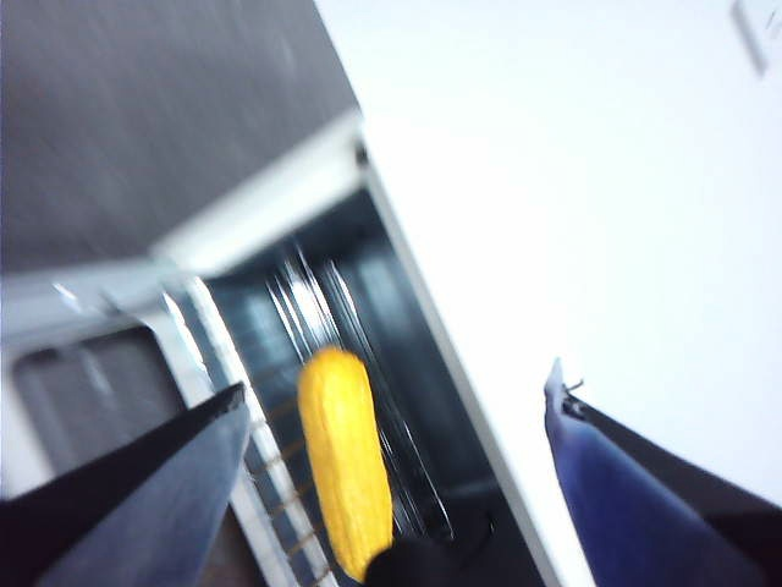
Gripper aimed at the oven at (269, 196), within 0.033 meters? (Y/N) N
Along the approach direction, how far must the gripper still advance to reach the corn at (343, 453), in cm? The corn at (343, 453) is 14.4 centimeters ahead.
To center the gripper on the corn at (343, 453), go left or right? It's left for the corn at (343, 453).
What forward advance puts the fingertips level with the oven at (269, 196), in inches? Something like 7.9 inches.
